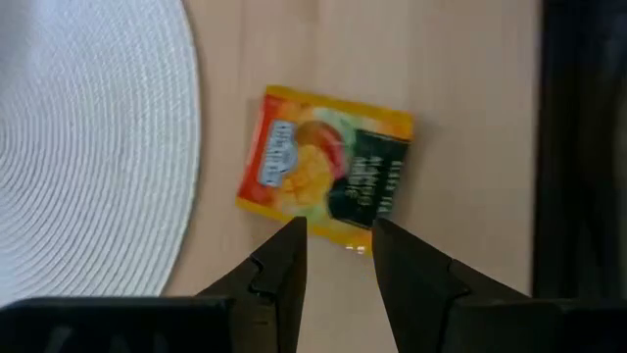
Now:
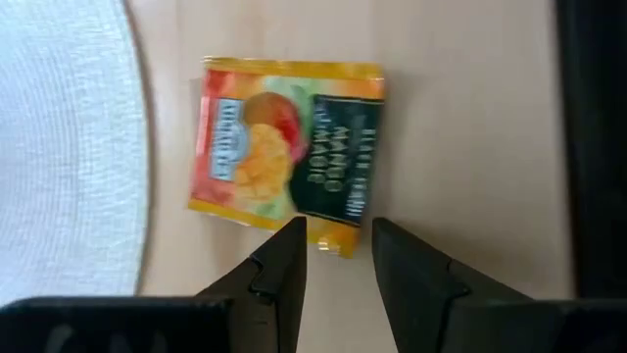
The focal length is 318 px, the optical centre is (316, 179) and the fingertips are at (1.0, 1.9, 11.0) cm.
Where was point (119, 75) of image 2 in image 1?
[176, 85]
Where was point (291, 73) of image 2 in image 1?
[339, 108]
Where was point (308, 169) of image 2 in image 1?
[346, 185]
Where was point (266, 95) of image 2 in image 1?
[317, 123]
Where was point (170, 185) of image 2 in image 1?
[218, 183]
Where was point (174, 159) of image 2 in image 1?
[225, 162]
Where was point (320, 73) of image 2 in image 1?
[363, 112]
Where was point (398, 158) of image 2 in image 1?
[416, 186]
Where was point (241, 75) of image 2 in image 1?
[296, 104]
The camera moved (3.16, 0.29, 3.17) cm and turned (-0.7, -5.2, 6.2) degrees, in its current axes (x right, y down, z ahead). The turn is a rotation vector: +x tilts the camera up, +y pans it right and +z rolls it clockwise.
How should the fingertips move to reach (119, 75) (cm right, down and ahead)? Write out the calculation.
Match in image 1: (176, 85)
Lens distortion: small
Without the rotation = (176, 85) rotated by (0.7, 5.2, -6.2) degrees = (200, 98)
Parallax in x = 200 - 119 = 81 px
Pixels from centre = 200 - 316 = -116 px
Depth = (focal length * move right - pixels from centre * move ahead) / parallax = (318 * 3.16 - (-116) * 3.17) / 81 = (1004.88 - (-367.72)) / 81 = 1372.6 / 81 = 16.9 cm
Right of the camera = (x - centre x) * depth / focal length = (119 - 316) * 16.9 / 318 = -10.5 cm
Down from the camera = (y - centre y) * depth / focal length = (75 - 179) * 16.9 / 318 = -5.5 cm
Offset = (right, down, depth) - fingertips = (-10.5, -5.5, 16.9) - (1.0, 1.9, 11.0) = (-11.5, -7.4, 5.9) cm
Between the fingers? no
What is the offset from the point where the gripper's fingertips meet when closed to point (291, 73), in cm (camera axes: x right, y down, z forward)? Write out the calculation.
Match in image 1: (339, 108)
Lens distortion: small
Without the rotation = (339, 108) rotated by (0.7, 5.2, -6.2) degrees = (360, 100)
Parallax in x = 360 - 291 = 69 px
Pixels from centre = 360 - 316 = 44 px
Depth = (focal length * move right - pixels from centre * move ahead) / parallax = (318 * 3.16 - 44 * 3.17) / 69 = (1004.88 - 139.48) / 69 = 865.4 / 69 = 12.5 cm
Right of the camera = (x - centre x) * depth / focal length = (291 - 316) * 12.5 / 318 = -1.0 cm
Down from the camera = (y - centre y) * depth / focal length = (73 - 179) * 12.5 / 318 = -4.2 cm
Offset = (right, down, depth) - fingertips = (-1.0, -4.2, 12.5) - (1.0, 1.9, 11.0) = (-2.0, -6.1, 1.5) cm
Between the fingers? no
